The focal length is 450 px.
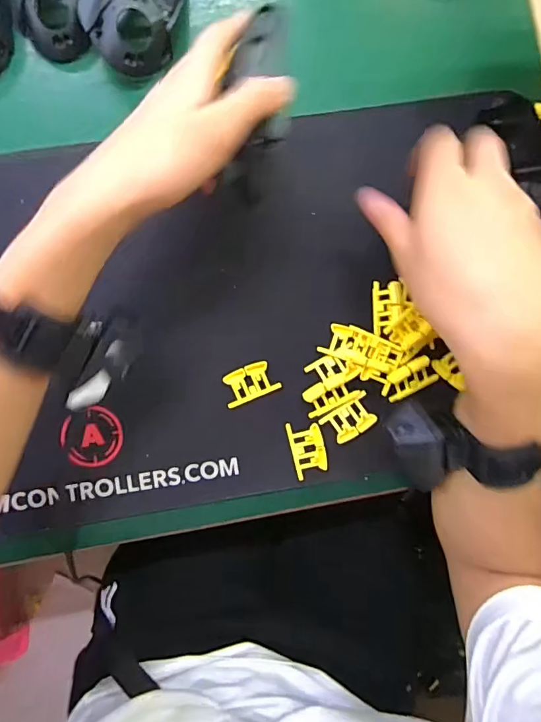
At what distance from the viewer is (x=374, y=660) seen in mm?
498

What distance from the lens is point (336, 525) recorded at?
55.8cm

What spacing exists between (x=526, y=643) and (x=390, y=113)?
15.45 inches

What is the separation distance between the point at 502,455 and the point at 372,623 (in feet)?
1.13

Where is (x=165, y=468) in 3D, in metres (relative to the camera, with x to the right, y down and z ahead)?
(-0.083, 0.085, 0.356)

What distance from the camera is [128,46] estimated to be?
352 mm

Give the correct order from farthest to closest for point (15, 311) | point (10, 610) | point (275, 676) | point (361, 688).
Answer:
point (10, 610) > point (361, 688) > point (275, 676) > point (15, 311)

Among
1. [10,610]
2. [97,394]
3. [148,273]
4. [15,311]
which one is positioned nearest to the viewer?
[15,311]

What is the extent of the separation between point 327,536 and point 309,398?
28.5 centimetres

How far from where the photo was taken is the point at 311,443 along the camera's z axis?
355 mm

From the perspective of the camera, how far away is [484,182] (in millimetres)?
253

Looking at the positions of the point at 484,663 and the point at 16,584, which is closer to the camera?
the point at 484,663

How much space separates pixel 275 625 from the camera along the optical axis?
1.749 feet

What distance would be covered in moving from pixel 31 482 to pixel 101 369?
0.14 meters

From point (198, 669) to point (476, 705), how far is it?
10.35 inches

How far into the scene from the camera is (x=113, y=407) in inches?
13.92

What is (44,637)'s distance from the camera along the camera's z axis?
106.2cm

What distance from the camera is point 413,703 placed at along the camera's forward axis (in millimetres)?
471

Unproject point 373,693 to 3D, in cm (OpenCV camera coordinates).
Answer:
(11.2, 36.1, 48.5)

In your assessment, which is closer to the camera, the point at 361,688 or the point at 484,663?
the point at 484,663

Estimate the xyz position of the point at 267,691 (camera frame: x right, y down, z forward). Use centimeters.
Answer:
(-0.3, 31.8, 43.0)

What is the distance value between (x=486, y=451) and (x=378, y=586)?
0.32m
